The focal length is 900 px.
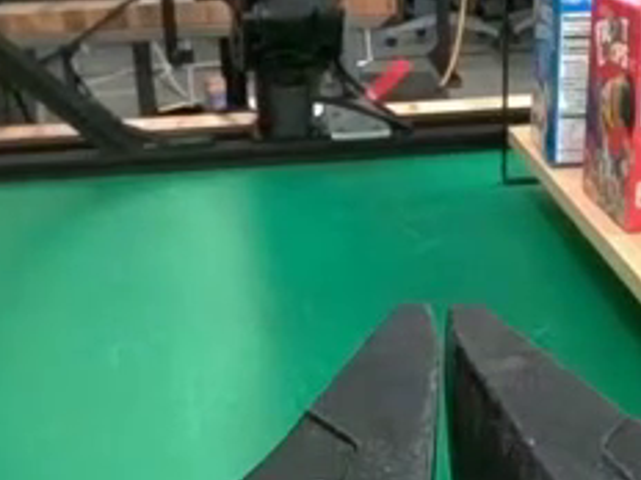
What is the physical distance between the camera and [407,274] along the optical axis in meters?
0.54

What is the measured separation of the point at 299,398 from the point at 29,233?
304 mm

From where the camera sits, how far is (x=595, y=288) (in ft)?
1.64

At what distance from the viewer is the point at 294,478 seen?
6.7 cm

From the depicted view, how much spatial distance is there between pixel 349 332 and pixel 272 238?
5.54 inches

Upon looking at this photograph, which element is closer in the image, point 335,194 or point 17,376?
point 17,376

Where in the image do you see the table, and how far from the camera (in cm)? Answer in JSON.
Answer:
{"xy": [45, 371], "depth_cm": 47.0}

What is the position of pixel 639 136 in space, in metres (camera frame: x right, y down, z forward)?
(0.163, -0.053, 0.448)

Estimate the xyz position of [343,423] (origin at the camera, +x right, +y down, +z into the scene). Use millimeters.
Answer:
(2, 15, 75)

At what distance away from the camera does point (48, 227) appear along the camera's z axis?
647mm

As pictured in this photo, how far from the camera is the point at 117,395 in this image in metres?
0.44

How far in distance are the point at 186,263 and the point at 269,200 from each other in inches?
4.44

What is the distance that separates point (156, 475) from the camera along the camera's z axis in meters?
0.38

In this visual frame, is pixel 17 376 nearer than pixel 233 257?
Yes

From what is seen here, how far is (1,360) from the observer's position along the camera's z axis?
0.48 meters

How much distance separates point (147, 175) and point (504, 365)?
0.67 metres

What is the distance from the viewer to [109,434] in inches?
16.30
